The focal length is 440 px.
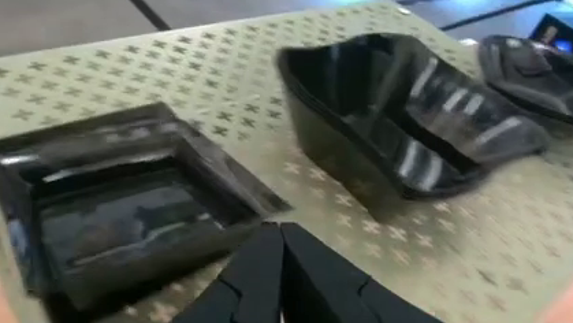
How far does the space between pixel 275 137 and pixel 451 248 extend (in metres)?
0.086

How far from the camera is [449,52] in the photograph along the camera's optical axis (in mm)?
312

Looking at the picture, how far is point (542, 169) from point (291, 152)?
5.26 inches

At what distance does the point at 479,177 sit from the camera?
162 millimetres

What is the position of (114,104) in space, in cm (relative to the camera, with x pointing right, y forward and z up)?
(-7.6, 18.9, 2.5)

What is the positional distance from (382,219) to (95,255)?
113 millimetres

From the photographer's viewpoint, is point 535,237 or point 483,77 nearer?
point 535,237

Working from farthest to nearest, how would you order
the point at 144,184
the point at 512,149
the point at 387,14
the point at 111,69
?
the point at 387,14 > the point at 111,69 > the point at 512,149 > the point at 144,184

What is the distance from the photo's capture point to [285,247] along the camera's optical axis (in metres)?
0.090

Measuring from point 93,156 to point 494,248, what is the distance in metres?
0.158

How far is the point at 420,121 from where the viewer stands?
21.1 centimetres

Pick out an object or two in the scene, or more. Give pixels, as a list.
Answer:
- square plate (118, 214)

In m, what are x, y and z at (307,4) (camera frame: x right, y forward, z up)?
(0.118, 2.763, 0.962)

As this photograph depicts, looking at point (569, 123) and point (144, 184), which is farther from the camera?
point (569, 123)

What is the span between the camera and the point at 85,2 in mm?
2129

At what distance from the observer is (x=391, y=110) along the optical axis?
22.1 cm

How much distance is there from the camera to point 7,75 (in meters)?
0.182

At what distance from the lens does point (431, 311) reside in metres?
0.155
